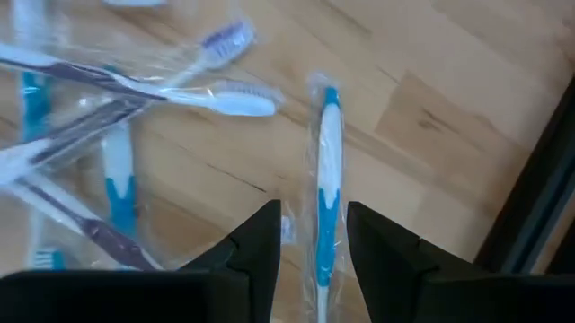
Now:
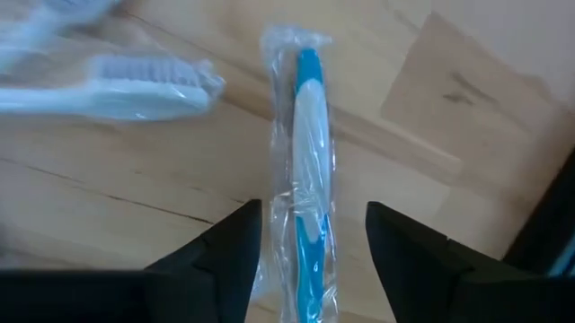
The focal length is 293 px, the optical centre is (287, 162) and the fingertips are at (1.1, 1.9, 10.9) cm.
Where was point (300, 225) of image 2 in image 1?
[321, 194]
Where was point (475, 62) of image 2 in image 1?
[438, 103]
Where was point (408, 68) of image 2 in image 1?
[393, 104]
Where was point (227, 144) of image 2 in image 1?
[280, 138]
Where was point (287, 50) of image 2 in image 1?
[319, 87]
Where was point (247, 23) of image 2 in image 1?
[298, 71]
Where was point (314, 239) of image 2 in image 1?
[330, 206]
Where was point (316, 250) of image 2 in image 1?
[331, 215]
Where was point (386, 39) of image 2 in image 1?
[378, 86]
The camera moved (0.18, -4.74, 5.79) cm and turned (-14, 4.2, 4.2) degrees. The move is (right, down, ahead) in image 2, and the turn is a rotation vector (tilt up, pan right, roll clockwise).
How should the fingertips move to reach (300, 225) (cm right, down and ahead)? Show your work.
Match in image 1: (321, 194)
Lens distortion: small
Corrected for the turn = (321, 194) rotated by (14, -4.2, -4.2) degrees = (299, 120)
Parallax in y = 120 - 225 = -105 px
Pixels from centre = 120 - 162 = -42 px
Depth = (focal length * move down - pixels from centre * move ahead) / parallax = (293 * (-4.74) - (-42) * 5.79) / (-105) = (-1388.82 - (-243.18)) / (-105) = -1145.64 / (-105) = 10.9 cm
Right of the camera = (x - centre x) * depth / focal length = (300 - 287) * 10.9 / 293 = 0.5 cm
Down from the camera = (y - centre y) * depth / focal length = (225 - 162) * 10.9 / 293 = 2.3 cm
Offset = (right, down, depth) - fingertips = (0.5, 2.3, 10.9) - (1.1, 1.9, 10.9) = (-0.6, 0.4, 0.0) cm
Between the fingers? yes
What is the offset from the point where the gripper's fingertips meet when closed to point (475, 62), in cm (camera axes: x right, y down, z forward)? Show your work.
Match in image 1: (438, 103)
Lens distortion: small
Corrected for the turn = (438, 103) rotated by (14, -4.2, -4.2) degrees = (416, 16)
Parallax in x = 416 - 475 = -59 px
Pixels from centre = 416 - 287 = 129 px
Depth = (focal length * move right - pixels from centre * move ahead) / parallax = (293 * 0.18 - 129 * 5.79) / (-59) = (52.74 - 746.91) / (-59) = -694.17 / (-59) = 11.8 cm
Right of the camera = (x - centre x) * depth / focal length = (475 - 287) * 11.8 / 293 = 7.6 cm
Down from the camera = (y - centre y) * depth / focal length = (62 - 162) * 11.8 / 293 = -4.0 cm
Offset = (right, down, depth) - fingertips = (7.6, -4.0, 11.8) - (1.1, 1.9, 10.9) = (6.5, -5.9, 0.9) cm
Between the fingers? no
